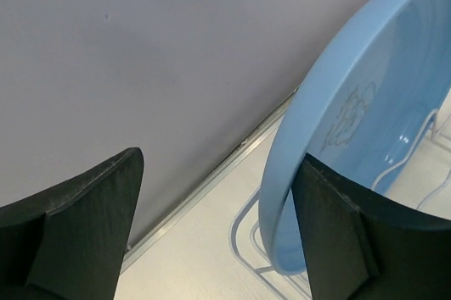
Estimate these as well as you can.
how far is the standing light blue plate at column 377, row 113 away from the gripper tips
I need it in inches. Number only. 5
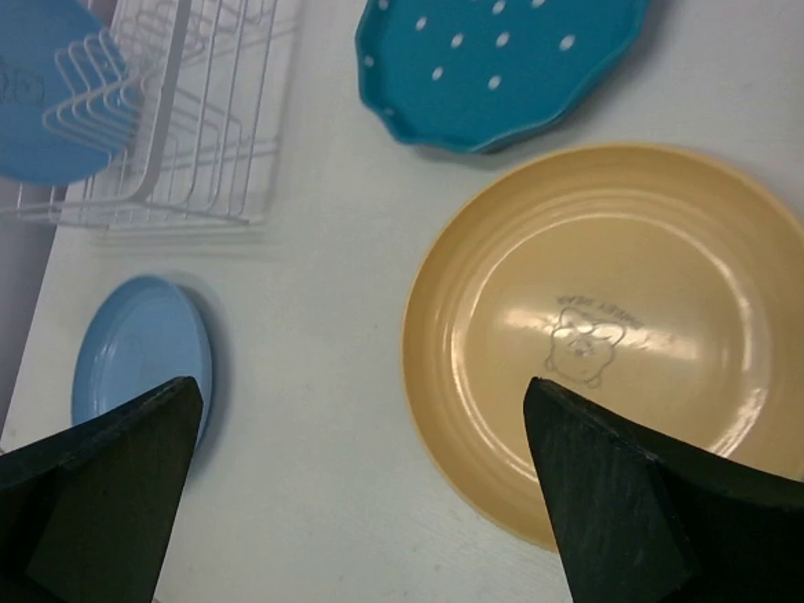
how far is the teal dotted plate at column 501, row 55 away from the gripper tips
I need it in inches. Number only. 10
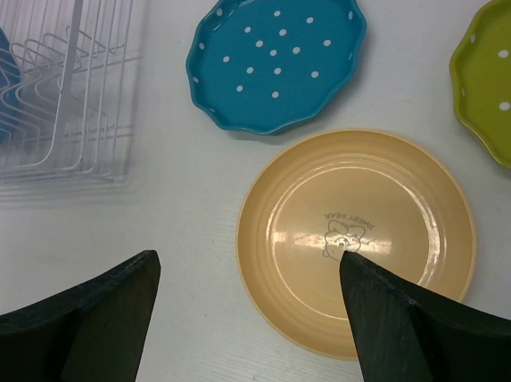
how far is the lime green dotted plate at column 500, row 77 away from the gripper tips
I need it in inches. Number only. 11
